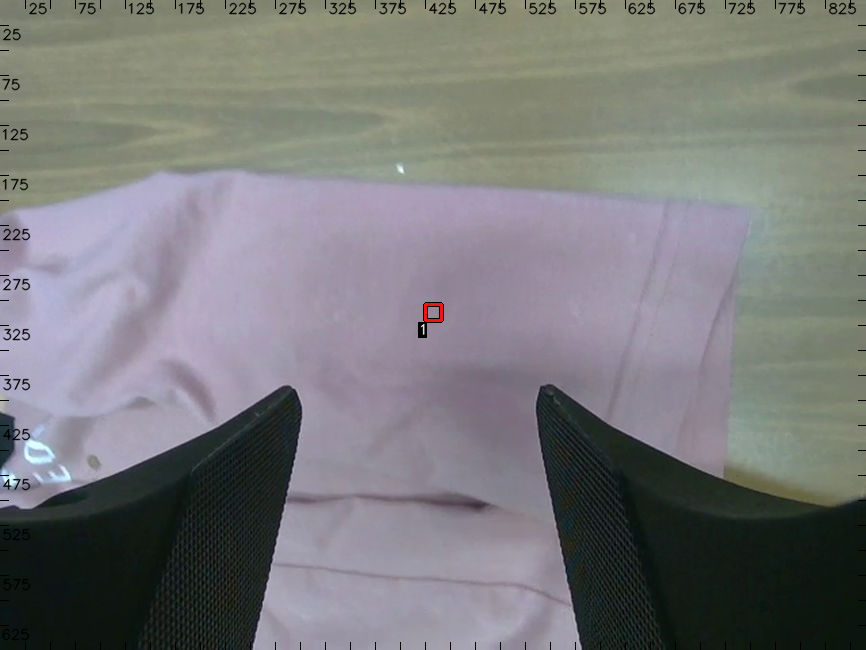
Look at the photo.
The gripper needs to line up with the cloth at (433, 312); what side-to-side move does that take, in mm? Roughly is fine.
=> 5 mm right
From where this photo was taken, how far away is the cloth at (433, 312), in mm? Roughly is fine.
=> 213 mm
